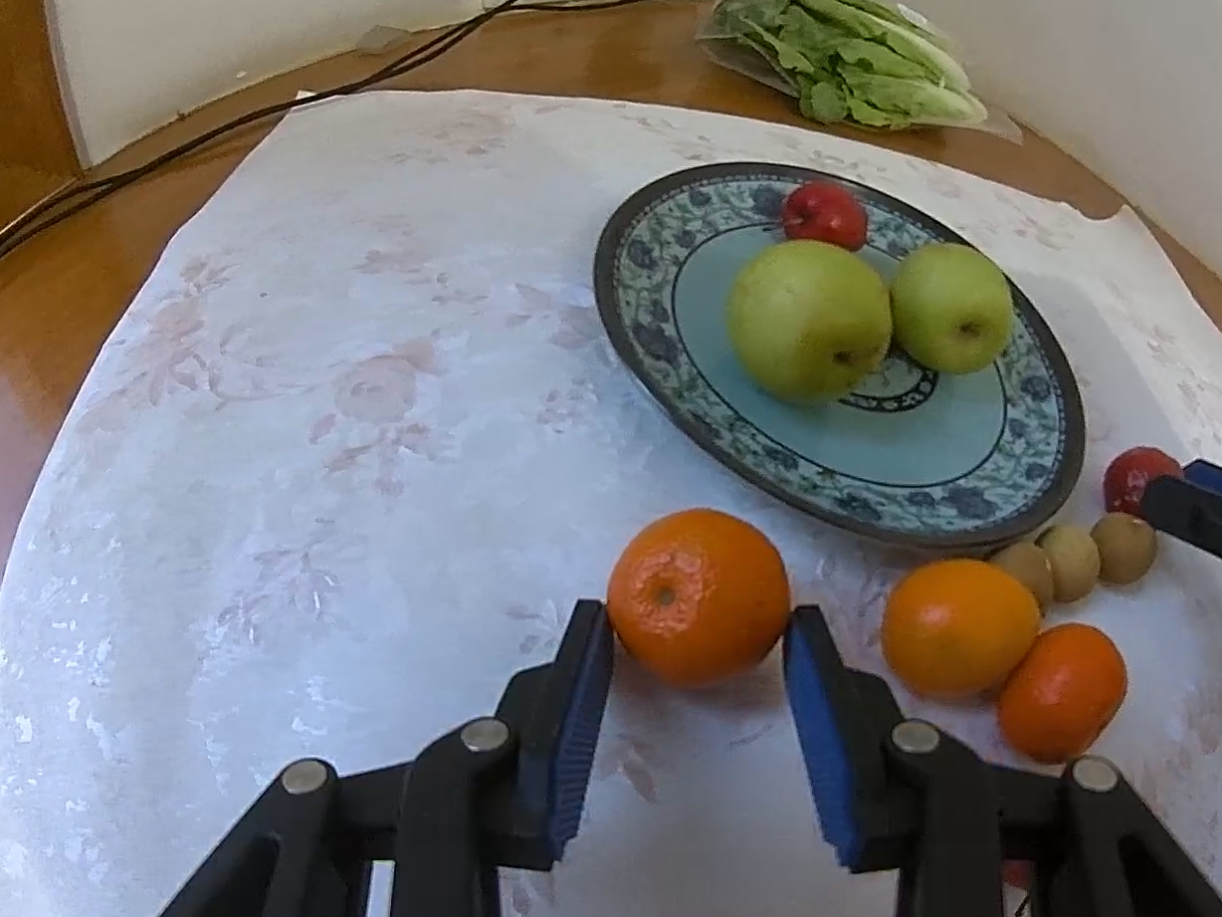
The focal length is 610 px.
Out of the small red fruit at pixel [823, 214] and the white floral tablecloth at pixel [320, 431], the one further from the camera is the small red fruit.
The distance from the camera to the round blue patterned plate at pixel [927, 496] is 16 centimetres.
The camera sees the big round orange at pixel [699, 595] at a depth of 11 centimetres.
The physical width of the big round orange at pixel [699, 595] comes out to 3 centimetres.
